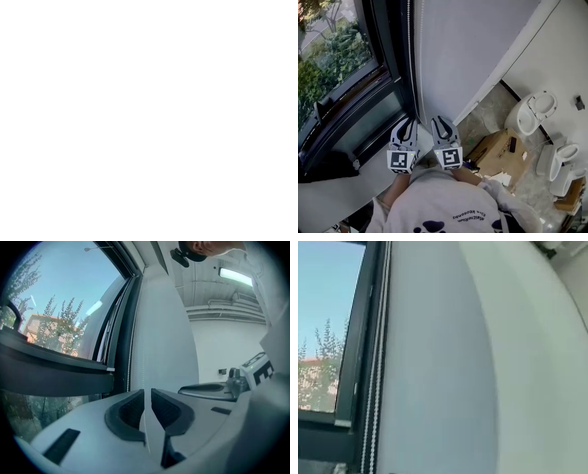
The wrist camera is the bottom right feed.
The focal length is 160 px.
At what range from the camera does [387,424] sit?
0.745 ft

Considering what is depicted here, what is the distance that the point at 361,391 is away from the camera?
279mm

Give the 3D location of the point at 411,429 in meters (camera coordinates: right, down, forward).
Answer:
(-0.032, 0.082, 0.171)

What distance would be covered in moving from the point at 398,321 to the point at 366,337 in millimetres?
109

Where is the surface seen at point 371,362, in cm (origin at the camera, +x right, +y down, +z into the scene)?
(-13.2, 0.5, 28.5)

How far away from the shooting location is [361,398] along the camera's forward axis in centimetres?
27.1

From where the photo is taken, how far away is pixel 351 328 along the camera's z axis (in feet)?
1.073

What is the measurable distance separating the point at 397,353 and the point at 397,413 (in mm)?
101

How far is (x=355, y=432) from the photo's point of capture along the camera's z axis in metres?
0.248

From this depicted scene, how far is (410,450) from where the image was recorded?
0.527ft

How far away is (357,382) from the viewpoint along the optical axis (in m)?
0.285

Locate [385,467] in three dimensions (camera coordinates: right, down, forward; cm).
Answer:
(-7.6, 16.4, 19.3)

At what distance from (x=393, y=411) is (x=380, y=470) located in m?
0.103

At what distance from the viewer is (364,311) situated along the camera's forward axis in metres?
0.362

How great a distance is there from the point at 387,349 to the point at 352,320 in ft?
0.408

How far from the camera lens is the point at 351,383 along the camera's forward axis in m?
0.273
